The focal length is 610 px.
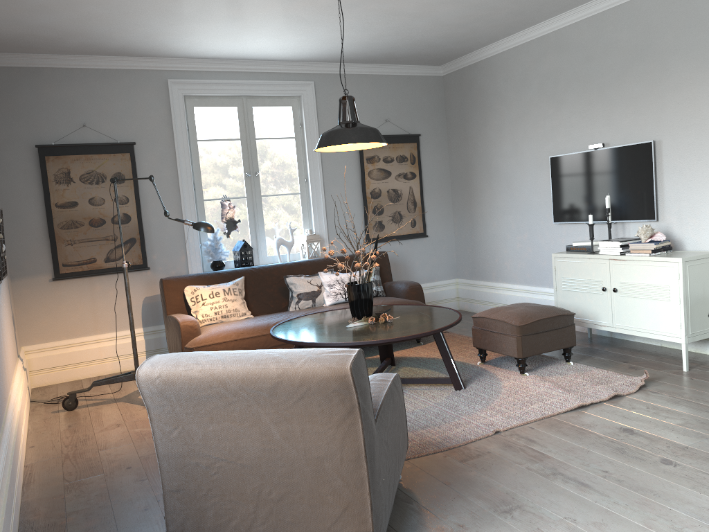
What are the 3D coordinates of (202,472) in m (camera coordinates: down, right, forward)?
(0.75, -0.54, 2.18)

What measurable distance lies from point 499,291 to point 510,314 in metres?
2.16

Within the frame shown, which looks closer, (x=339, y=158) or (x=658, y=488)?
(x=658, y=488)

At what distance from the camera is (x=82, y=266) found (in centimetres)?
528

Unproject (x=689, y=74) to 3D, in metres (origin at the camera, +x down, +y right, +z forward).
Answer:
(-1.32, 2.36, 4.33)

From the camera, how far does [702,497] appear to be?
2441 mm

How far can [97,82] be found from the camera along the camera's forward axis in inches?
209

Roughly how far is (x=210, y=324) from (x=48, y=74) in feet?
8.20

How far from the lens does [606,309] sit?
457cm

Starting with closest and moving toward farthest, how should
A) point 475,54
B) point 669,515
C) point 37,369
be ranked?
point 669,515 → point 37,369 → point 475,54

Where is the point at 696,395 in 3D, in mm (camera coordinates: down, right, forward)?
(780, 2002, 3598)

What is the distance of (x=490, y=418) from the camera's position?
3.50 meters

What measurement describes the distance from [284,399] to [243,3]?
3225 mm

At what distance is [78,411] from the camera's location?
171 inches

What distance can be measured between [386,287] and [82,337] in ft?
8.96

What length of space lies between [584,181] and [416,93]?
2308 mm

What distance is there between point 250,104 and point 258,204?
96 cm

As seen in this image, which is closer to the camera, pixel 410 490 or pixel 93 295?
pixel 410 490

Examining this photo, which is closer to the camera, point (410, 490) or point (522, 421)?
point (410, 490)

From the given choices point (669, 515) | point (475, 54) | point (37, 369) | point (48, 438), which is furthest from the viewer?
point (475, 54)

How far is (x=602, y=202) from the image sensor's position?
5.08 m

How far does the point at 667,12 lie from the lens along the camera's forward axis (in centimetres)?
443

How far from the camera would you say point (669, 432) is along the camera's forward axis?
3.10m
